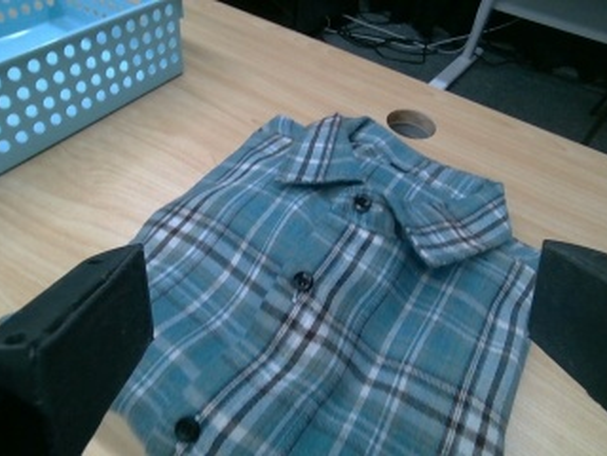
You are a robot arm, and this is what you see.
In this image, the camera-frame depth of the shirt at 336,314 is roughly 8.6 in.
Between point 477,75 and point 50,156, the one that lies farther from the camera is point 477,75.
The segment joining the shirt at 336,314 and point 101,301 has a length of 6.3 in.
